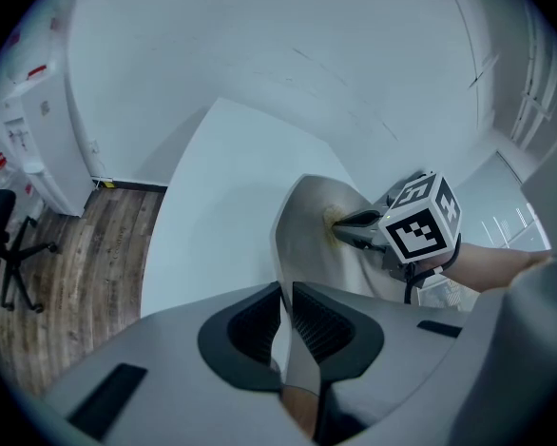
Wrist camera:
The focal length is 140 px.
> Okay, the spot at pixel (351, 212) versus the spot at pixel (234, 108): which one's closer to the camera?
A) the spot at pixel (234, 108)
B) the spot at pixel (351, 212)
B) the spot at pixel (351, 212)
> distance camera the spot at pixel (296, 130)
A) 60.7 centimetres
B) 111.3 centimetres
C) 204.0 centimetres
A) 60.7 centimetres
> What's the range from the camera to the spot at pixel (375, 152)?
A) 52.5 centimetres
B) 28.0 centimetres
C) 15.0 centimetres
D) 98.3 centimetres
D) 98.3 centimetres
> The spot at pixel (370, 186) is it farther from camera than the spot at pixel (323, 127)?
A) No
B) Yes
B) Yes
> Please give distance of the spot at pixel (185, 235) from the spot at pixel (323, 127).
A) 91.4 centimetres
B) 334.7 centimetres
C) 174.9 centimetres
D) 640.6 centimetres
A) 91.4 centimetres
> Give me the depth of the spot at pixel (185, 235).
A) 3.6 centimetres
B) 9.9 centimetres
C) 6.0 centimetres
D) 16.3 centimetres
D) 16.3 centimetres
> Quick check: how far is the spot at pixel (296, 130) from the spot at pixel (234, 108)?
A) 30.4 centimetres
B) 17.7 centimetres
A) 30.4 centimetres
